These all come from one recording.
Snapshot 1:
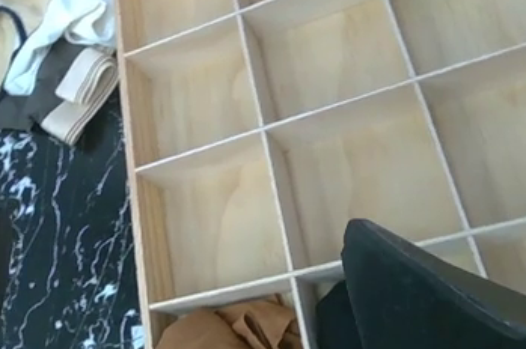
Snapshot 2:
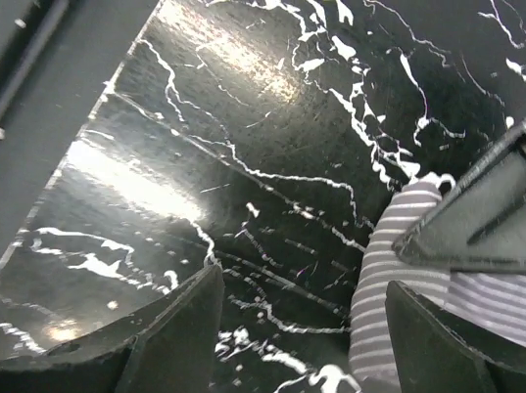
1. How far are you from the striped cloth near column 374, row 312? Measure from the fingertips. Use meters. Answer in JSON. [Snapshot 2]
{"estimate_m": 0.064}
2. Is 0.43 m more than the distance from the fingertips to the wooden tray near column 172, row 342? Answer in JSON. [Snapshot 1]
{"estimate": true}
